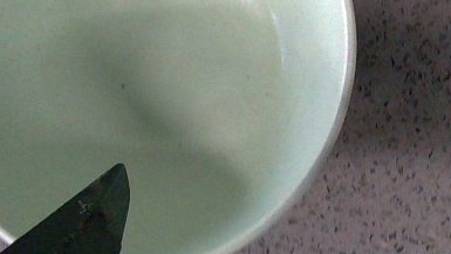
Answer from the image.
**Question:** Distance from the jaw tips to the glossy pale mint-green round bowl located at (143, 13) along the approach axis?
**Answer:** 10.0 centimetres.

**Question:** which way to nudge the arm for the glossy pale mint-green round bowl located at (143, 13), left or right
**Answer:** Left.

